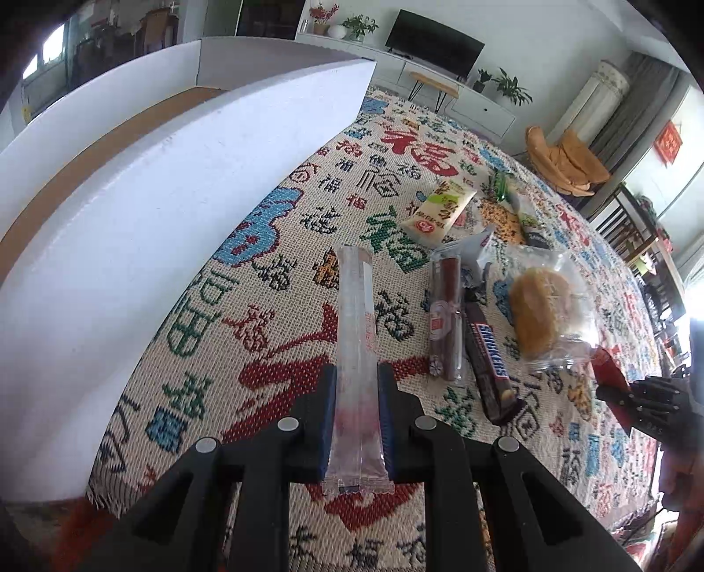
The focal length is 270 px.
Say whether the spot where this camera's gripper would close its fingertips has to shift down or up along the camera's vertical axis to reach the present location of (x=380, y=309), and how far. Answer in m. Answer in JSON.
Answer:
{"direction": "up", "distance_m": 0.030}

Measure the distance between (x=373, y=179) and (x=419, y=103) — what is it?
98.57 inches

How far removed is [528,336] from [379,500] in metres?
0.169

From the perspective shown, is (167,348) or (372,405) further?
(167,348)

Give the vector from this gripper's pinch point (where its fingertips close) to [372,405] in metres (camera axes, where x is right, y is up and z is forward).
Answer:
(0.007, -0.008, -0.023)

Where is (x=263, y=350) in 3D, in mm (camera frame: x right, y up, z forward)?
(-52, -27, 146)

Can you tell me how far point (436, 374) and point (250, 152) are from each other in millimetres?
178

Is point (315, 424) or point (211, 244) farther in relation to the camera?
point (211, 244)

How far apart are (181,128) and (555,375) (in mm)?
323

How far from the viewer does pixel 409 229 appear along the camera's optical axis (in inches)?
8.67

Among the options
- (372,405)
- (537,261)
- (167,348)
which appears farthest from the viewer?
(537,261)

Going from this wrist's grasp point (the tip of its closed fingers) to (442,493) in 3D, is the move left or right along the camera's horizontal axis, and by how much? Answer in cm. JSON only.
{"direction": "right", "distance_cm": 2.0}

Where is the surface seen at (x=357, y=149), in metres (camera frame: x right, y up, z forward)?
(0.002, 0.177, 0.277)

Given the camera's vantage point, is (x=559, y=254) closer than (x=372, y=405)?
No

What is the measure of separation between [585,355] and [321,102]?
0.330 m

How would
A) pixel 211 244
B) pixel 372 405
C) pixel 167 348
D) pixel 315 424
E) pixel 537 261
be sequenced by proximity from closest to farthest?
pixel 315 424 → pixel 372 405 → pixel 167 348 → pixel 211 244 → pixel 537 261

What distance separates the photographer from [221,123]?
0.315ft

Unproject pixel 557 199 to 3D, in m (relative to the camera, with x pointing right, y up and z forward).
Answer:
(0.467, 0.239, 0.467)

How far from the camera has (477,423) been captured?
0.527 ft

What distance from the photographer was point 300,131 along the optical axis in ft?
0.611

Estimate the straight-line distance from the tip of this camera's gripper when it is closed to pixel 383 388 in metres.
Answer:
0.034

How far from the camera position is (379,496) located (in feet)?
0.402

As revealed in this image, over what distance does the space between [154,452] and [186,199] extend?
133 mm

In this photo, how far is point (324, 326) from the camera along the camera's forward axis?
0.539 feet

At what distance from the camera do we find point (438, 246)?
0.701 ft

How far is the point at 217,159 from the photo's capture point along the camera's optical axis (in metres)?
0.111

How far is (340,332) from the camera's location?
0.426ft
